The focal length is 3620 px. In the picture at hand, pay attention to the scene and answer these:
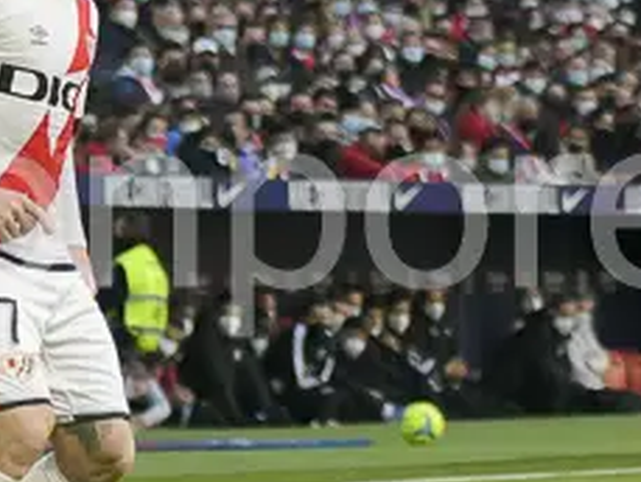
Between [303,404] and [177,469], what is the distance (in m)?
6.17

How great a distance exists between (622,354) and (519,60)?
3.37m

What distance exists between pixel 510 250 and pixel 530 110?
5.03 ft

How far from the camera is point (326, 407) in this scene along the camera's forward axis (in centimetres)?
2695

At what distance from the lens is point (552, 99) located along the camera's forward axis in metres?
31.3

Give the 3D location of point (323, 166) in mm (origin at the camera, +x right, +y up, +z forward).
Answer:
(22, 574, 28080)

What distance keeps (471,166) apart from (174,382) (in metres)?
3.62

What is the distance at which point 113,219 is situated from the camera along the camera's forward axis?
26.8 m

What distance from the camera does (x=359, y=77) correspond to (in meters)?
30.4

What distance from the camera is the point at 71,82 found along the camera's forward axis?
9454 millimetres

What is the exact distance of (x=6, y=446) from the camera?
30.0ft

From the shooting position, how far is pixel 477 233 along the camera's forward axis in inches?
1158

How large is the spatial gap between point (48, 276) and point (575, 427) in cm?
1708

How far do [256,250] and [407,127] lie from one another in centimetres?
153

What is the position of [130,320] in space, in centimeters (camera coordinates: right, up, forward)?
(-135, -57, 2612)

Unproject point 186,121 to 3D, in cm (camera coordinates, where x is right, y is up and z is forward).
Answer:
(-104, 93, 2838)

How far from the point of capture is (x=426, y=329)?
28223mm

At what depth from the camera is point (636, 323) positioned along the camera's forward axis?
30.8m
